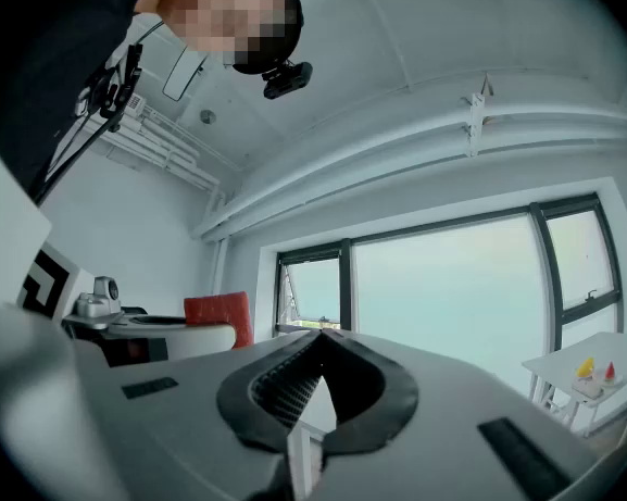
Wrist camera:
how far away is the surface at (324, 232) from the camera in this shot
A rough figure will do. Use a full sentence. -> From the viewpoint of this photo, the surface at (324, 232) is 1.3 meters away.
how far away is the surface at (224, 223) from the camera in this shot
A rough figure will do. Use a full sentence. -> From the viewpoint of this photo, the surface at (224, 223) is 1.8 meters away.
how far away is the surface at (176, 296) from the camera in this shot
A rough figure will do. Use a full sentence. -> From the viewpoint of this photo, the surface at (176, 296) is 1.8 meters away.
how far away is the surface at (195, 161) from the camera in this shot
A rough figure will do. Use a full sentence. -> From the viewpoint of this photo, the surface at (195, 161) is 1.8 meters away.
how far away is the surface at (377, 307) from the camera in this shot
A rough figure will do. Use a full sentence. -> From the viewpoint of this photo, the surface at (377, 307) is 1.3 meters away.
